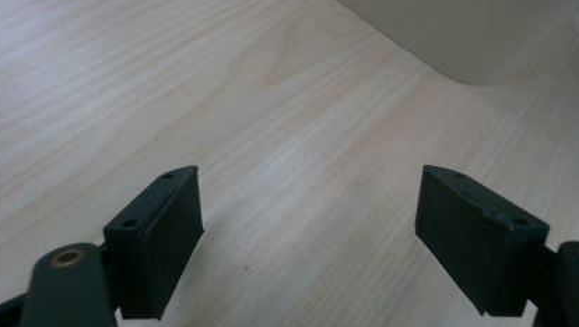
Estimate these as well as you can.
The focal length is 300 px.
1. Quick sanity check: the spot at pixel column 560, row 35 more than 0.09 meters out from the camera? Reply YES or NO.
YES.
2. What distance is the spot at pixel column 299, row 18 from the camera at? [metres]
0.184 meters from the camera.
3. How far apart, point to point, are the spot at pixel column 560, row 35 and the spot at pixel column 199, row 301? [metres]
approx 0.269 meters
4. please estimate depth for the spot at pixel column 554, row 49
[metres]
I'd estimate 0.195 meters.
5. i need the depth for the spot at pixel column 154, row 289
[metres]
Around 0.067 meters.
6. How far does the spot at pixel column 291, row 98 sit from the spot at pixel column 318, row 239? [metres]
About 0.071 meters.
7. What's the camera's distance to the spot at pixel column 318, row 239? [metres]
Maybe 0.117 meters.
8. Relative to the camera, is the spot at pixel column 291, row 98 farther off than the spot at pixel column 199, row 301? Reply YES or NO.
YES.
